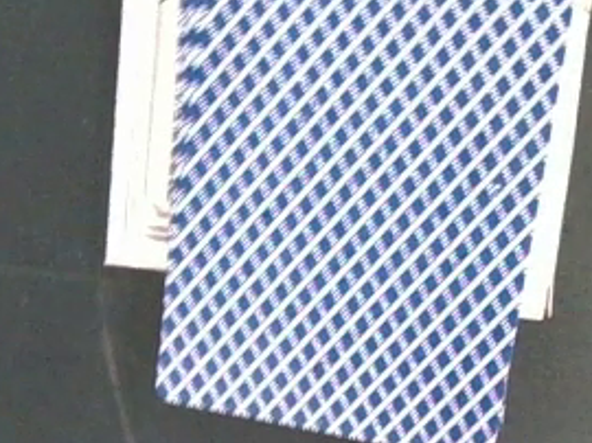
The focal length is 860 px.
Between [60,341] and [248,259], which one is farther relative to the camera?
[60,341]

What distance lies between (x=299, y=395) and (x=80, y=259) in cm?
7.3

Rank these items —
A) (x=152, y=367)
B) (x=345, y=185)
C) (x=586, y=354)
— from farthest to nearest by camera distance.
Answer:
(x=152, y=367) > (x=586, y=354) > (x=345, y=185)

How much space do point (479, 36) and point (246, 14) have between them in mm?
40

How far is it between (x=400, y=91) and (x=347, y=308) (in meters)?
0.04

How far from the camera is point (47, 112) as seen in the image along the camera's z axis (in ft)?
0.67

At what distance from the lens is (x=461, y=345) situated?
14.5 centimetres

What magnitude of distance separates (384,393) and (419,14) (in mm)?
65

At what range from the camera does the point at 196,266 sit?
0.516 ft

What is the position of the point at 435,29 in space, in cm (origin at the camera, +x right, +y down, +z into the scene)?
(2.3, -3.2, 14.4)

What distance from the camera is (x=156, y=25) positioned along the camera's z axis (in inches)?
6.95

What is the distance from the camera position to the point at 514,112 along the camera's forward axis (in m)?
0.14

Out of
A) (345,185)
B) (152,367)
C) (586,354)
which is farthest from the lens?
(152,367)

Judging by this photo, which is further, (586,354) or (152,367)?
(152,367)

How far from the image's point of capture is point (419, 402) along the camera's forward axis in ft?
0.48

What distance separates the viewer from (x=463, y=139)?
144 mm

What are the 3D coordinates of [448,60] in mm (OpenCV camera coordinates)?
(25, -27, 144)

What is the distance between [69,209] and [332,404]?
84 mm

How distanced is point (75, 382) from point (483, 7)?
0.12 m

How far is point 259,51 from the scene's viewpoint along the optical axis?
15.3 centimetres

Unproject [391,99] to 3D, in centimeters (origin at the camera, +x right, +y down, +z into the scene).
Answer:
(1.6, -2.0, 14.7)

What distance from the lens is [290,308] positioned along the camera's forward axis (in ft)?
0.50
